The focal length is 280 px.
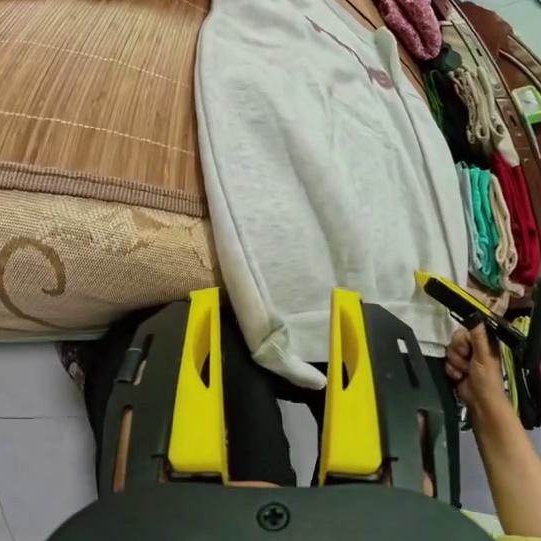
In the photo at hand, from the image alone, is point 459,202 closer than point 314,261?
No

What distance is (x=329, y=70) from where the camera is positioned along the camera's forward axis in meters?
0.458

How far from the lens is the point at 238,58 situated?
30.5cm

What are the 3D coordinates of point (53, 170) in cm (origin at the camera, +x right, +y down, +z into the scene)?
(-16.2, -7.9, 17.0)

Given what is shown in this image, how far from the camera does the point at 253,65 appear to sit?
0.320m

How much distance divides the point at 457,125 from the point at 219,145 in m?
1.183

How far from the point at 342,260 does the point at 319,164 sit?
0.126 meters

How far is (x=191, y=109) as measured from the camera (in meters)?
0.257

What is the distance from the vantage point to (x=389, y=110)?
59.0 cm

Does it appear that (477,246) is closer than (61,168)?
No

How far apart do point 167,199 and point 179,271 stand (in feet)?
0.204

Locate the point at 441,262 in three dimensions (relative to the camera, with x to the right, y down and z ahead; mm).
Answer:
(380, -25, 563)

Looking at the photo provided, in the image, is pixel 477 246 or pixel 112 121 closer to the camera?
pixel 112 121

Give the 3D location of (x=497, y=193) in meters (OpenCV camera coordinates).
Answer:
(0.812, -0.299, 0.808)

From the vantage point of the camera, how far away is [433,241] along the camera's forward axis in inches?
21.58

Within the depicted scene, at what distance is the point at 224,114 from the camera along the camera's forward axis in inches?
10.57

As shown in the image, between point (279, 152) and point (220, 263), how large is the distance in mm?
148

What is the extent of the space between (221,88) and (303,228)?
18.1cm

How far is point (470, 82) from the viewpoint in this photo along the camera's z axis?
0.879 metres

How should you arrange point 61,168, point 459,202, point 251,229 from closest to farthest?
point 61,168
point 251,229
point 459,202

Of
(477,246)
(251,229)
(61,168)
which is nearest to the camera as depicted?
(61,168)

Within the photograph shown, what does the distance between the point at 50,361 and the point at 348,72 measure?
1071 mm

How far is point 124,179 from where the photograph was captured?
0.206 meters
